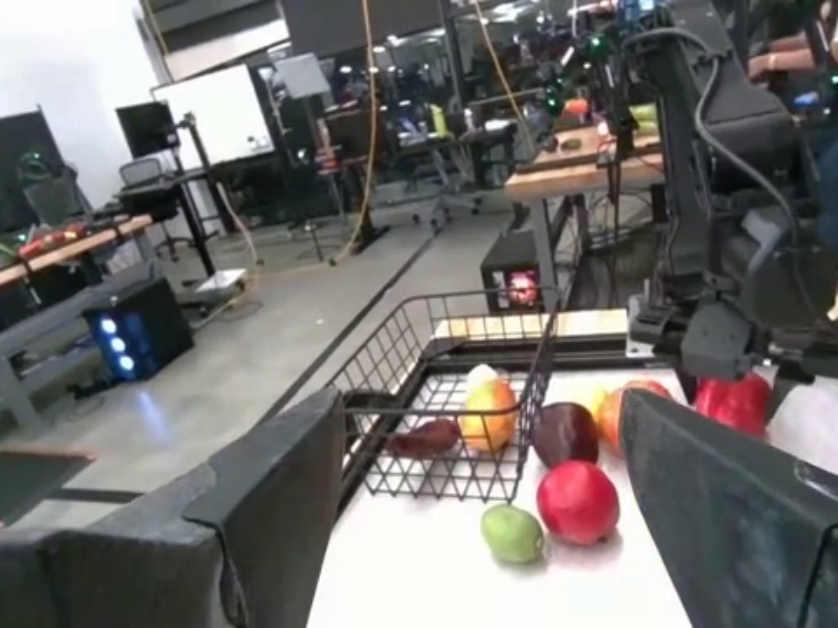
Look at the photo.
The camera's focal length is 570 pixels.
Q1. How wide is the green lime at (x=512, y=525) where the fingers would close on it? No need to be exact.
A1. Close to 52 mm.

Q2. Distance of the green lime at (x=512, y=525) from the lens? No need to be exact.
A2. Depth: 475 mm.

